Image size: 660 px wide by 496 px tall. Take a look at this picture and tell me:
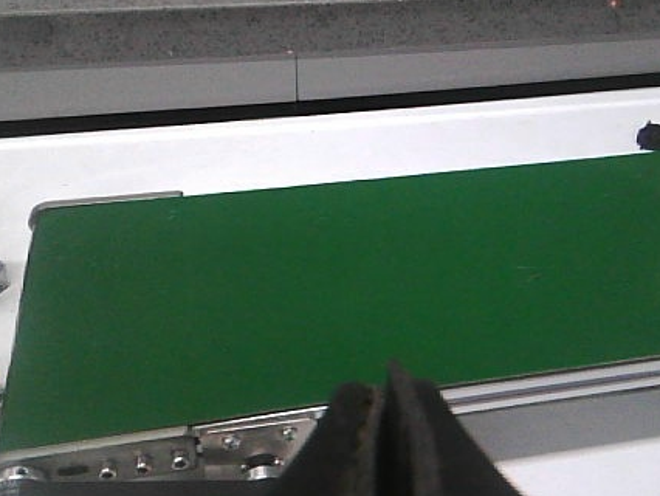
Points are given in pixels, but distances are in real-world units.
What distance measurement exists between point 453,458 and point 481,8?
51.8cm

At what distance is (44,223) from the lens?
1.354 feet

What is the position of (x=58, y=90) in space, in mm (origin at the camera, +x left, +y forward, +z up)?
(195, 567, 113)

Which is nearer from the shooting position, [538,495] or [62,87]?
[538,495]

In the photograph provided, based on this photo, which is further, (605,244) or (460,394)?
(605,244)

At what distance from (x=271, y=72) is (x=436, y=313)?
28.6cm

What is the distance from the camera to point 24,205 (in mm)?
527

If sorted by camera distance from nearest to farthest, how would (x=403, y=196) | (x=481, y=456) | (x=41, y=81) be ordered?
(x=481, y=456) < (x=403, y=196) < (x=41, y=81)

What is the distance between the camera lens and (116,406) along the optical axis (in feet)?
1.086

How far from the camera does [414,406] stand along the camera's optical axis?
0.106m

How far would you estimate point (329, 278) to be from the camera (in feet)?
1.260

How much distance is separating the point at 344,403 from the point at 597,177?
0.372 meters

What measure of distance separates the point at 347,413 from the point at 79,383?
26.2 cm

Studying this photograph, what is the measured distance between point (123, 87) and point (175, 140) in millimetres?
52

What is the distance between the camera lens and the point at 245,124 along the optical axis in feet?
1.960

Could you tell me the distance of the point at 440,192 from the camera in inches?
16.93

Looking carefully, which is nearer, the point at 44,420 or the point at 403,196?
the point at 44,420

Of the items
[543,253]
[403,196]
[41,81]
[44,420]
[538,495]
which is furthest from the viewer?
[41,81]

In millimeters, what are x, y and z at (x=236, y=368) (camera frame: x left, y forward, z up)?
(42, 345, -54)

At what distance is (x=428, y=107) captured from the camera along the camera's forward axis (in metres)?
0.615

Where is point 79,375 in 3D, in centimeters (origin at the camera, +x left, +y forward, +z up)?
(10.9, 34.3, -5.6)

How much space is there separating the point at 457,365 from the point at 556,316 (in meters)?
0.059

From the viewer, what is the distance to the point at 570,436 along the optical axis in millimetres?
390
